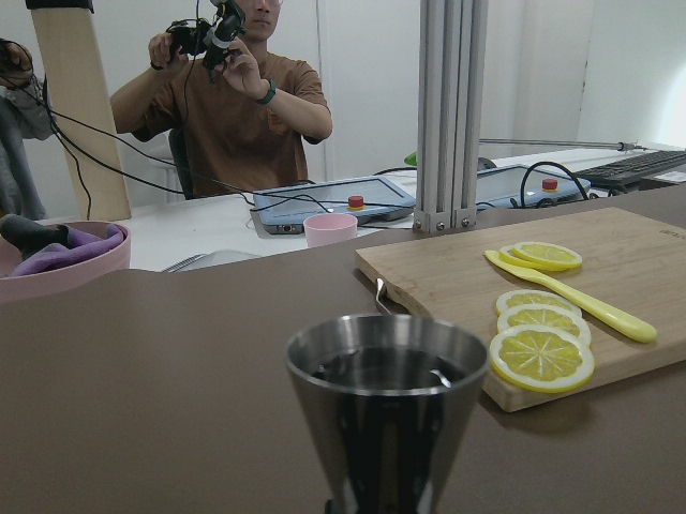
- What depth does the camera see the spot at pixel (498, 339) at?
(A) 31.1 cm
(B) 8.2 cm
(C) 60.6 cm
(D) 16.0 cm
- A
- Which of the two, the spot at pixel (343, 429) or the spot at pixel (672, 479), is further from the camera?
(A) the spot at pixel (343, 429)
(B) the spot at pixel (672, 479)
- B
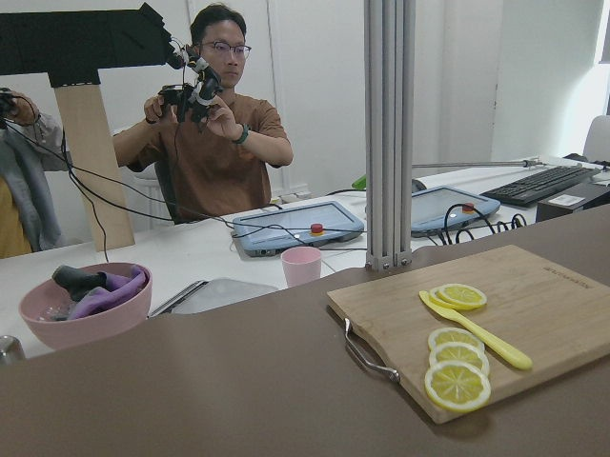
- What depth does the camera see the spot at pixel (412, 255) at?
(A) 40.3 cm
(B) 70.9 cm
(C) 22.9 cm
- B
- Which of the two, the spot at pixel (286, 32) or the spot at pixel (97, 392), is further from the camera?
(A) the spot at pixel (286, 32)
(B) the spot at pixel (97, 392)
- A
